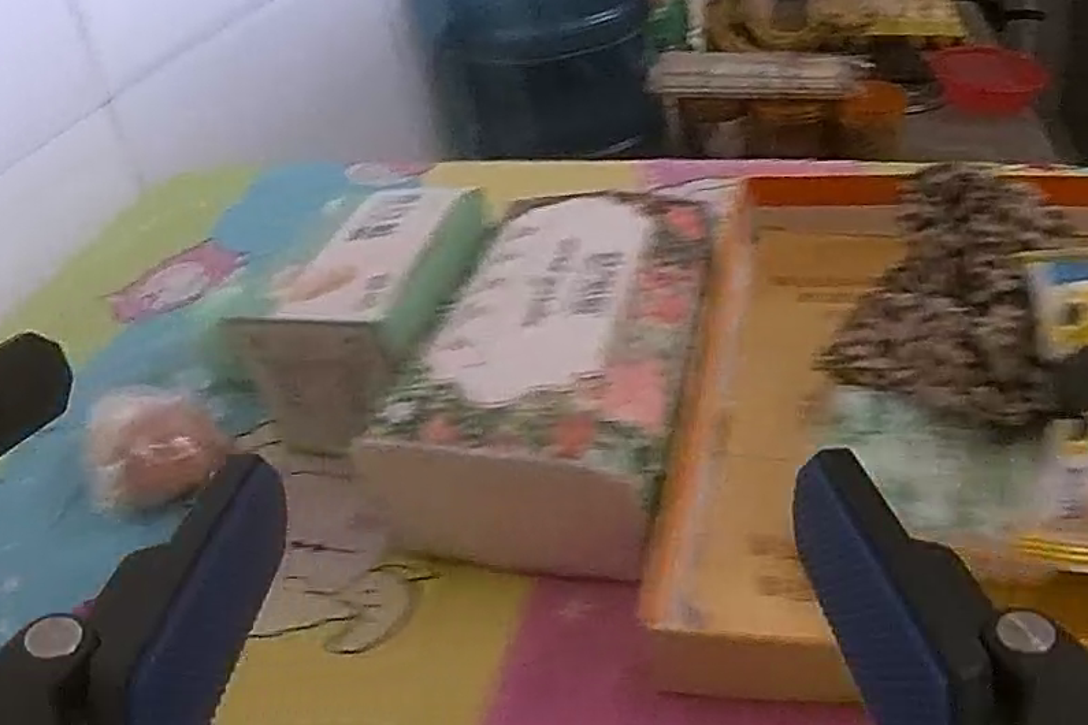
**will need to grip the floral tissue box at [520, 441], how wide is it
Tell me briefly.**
Just about 7.8 centimetres.

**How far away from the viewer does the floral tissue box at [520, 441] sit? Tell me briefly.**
Roughly 21.5 centimetres.

